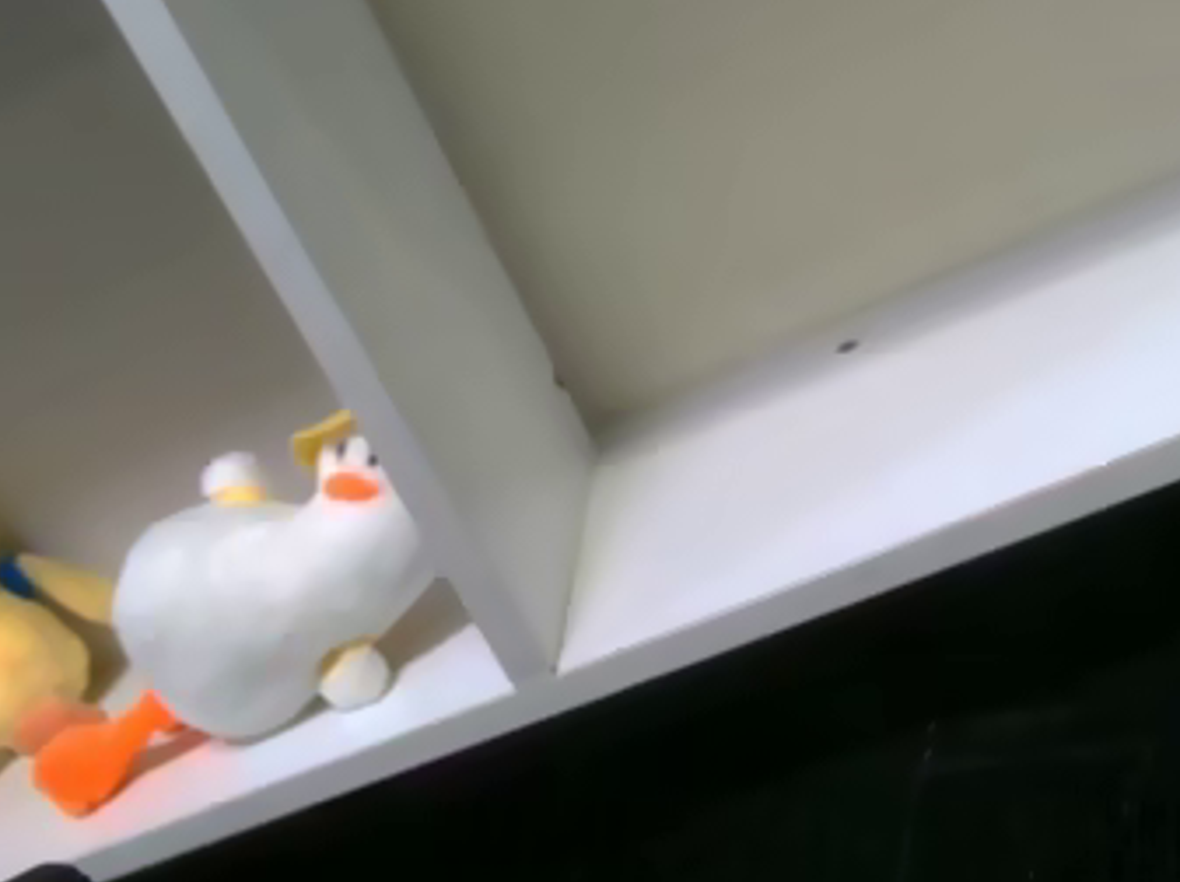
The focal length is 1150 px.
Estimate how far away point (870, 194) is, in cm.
46.1
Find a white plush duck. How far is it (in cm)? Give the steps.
Location: (264, 589)
Edges: (172, 514), (258, 736)
Apparent span = √((258 − 172)² + (736 − 514)²) = 238 px
Physical span ≈ 7.6 cm
Distance from the camera = focal length × physical span ÷ apparent span = 1150 × 7.6 ÷ 238 = 36.7 cm
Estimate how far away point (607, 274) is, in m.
0.473
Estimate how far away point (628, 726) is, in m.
0.453
